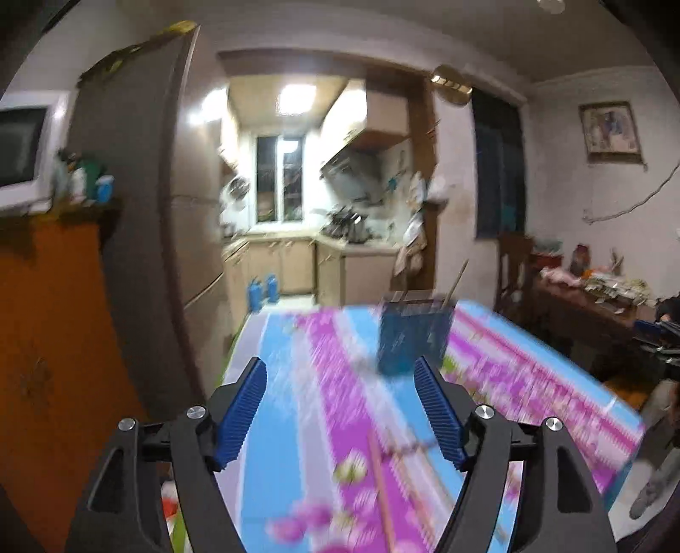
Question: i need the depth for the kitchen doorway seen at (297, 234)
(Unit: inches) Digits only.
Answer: 127.3

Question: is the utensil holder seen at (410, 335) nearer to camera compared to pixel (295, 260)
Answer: yes

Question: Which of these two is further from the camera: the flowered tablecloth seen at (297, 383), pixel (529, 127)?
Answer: pixel (529, 127)

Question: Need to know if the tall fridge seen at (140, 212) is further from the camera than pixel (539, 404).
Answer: yes

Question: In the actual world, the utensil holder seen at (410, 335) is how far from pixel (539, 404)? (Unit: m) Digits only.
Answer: 0.297

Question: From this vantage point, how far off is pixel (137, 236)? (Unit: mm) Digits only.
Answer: 657

